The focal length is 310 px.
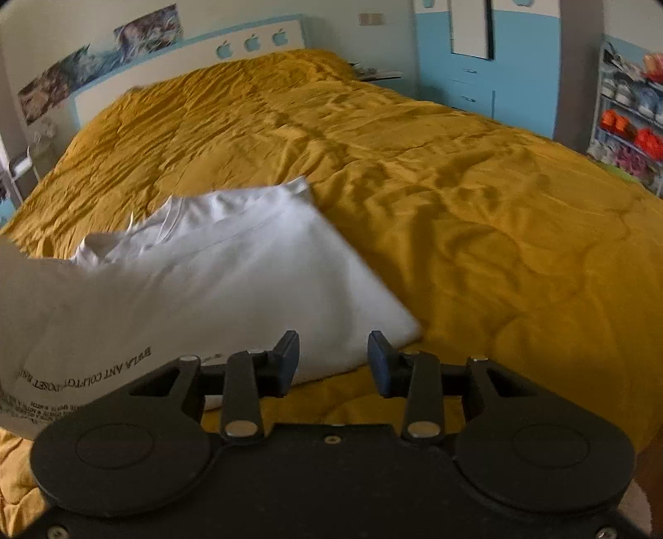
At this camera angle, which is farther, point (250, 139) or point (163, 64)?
point (163, 64)

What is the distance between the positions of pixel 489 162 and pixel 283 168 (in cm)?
30.2

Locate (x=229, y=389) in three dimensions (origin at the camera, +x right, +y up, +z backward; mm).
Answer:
(-26, -30, -70)

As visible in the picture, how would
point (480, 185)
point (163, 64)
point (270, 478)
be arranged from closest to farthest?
1. point (270, 478)
2. point (480, 185)
3. point (163, 64)

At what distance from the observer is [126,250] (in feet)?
1.152

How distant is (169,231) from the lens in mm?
365

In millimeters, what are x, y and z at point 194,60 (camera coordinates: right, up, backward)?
(-784, 1175, -1301)

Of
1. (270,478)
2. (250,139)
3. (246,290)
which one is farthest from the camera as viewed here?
(250,139)

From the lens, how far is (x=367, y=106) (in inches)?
28.35

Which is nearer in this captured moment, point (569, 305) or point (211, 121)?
point (569, 305)

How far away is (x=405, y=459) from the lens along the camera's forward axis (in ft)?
0.159

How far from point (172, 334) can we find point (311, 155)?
1.173ft

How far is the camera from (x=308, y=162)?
1.454 feet

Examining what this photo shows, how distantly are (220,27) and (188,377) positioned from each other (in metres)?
1.951

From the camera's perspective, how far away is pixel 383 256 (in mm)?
242

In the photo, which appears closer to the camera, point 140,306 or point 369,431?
point 369,431

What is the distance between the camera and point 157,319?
0.711 feet

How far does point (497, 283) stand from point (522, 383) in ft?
0.466

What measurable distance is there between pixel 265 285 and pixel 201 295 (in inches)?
2.31

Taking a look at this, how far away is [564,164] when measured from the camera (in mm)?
332

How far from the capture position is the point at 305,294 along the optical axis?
20.2cm

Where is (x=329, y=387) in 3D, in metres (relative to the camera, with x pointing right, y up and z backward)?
(-0.002, -0.061, -0.151)

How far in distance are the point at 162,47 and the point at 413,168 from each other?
5.839ft
